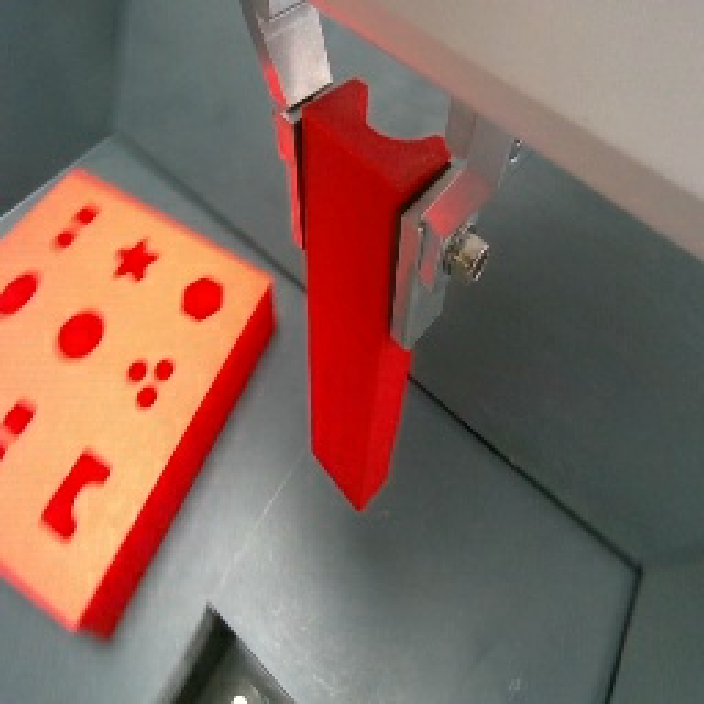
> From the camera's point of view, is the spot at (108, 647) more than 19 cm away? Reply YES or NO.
YES
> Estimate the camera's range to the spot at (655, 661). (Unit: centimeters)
27.9
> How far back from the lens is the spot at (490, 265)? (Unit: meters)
0.343
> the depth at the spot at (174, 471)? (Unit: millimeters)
308
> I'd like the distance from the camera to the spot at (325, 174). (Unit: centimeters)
13.4
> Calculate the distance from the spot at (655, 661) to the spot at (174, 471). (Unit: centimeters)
33.9
